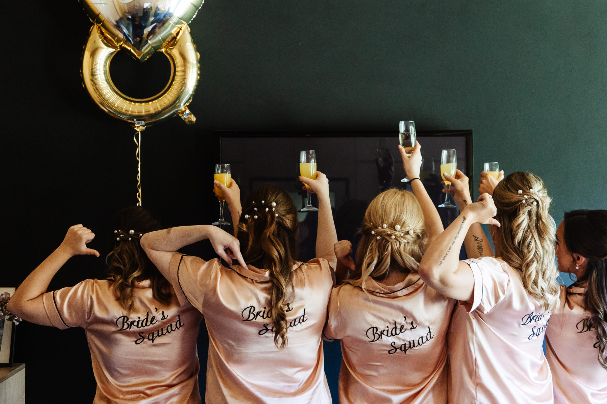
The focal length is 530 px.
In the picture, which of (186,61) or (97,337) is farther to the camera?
(186,61)

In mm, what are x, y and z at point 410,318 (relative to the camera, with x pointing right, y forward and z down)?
(357, 1760, 389)

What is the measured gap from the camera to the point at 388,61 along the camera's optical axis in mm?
2889

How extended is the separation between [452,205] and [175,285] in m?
1.22

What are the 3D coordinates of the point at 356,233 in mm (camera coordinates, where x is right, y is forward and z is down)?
(275, 2756, 165)

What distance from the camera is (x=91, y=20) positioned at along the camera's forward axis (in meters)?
2.84

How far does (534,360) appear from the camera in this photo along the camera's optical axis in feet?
5.87

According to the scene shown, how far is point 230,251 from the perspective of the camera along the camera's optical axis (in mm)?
1888

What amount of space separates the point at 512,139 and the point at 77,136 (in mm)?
2331

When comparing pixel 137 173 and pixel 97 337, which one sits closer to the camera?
pixel 97 337

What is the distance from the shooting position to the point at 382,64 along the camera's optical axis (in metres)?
2.89

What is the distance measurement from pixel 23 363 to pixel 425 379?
2103mm

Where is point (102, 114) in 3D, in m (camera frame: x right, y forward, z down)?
(-1.07, 2.93, -0.47)

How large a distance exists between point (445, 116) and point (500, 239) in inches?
44.2

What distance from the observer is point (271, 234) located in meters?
1.84

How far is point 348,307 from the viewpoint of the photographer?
1.80 metres

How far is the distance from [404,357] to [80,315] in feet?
3.80

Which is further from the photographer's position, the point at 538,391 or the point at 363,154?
the point at 363,154

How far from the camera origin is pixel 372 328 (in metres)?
1.77

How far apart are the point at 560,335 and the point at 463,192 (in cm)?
68

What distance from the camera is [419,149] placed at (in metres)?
2.33
